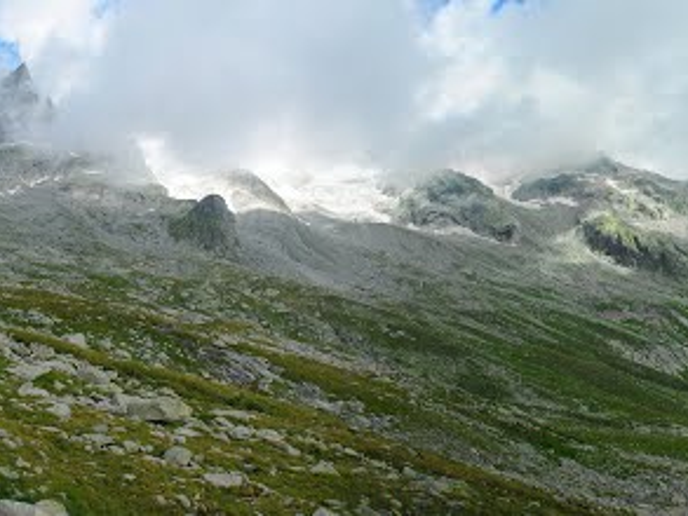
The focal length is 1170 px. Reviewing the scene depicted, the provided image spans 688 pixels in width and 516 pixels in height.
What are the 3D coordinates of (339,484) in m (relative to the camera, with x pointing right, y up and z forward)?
(-0.24, -8.56, 44.09)

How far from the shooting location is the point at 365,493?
4367cm

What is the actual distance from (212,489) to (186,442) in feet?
19.2

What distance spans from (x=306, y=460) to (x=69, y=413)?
391 inches

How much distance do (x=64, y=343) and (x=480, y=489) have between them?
25987 mm

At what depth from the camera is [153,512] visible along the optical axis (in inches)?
1297

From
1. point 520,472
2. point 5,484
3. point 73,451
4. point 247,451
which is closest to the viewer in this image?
point 5,484

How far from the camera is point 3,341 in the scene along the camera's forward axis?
190 ft

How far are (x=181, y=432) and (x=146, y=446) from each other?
187 inches

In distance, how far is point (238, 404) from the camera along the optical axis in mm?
61222

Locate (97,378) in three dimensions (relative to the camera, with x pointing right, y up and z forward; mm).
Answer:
(-11288, -5496, 52598)

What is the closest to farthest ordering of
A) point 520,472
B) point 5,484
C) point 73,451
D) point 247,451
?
point 5,484 → point 73,451 → point 247,451 → point 520,472

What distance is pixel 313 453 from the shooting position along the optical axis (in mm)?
48863

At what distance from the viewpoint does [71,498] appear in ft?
104

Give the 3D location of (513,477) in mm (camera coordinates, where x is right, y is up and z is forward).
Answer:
(9730, -12767, 68293)

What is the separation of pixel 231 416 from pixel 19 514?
83.4 feet

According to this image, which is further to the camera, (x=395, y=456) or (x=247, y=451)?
(x=395, y=456)

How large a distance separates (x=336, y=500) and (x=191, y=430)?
7511 millimetres

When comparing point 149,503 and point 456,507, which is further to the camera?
point 456,507

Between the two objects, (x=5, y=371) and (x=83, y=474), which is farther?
(x=5, y=371)

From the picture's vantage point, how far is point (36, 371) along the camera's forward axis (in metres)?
49.4

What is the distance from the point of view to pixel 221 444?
44371 millimetres

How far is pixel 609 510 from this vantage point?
6525 cm
